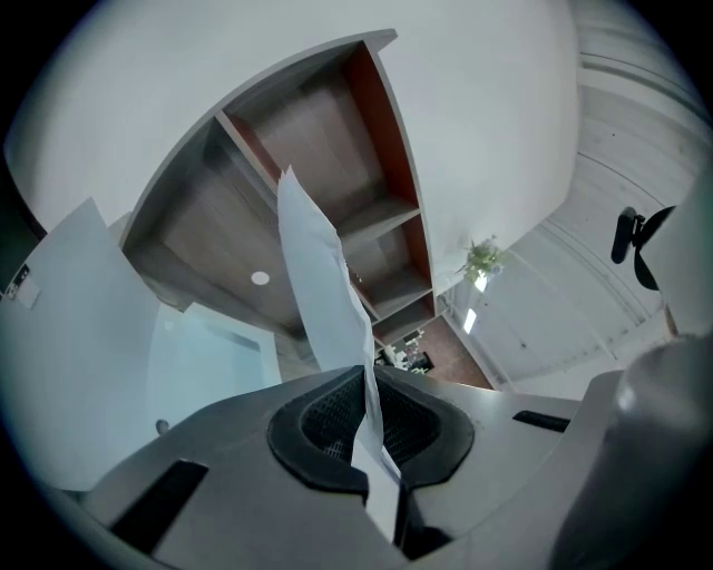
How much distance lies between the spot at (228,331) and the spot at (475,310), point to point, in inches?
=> 177.7 in
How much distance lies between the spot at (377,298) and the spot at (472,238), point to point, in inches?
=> 20.4 in
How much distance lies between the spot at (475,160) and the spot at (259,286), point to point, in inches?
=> 30.9 in
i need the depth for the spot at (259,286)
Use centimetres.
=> 46.7 cm
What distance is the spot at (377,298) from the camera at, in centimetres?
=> 61.6 cm
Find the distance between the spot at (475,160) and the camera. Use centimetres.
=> 40.2 cm
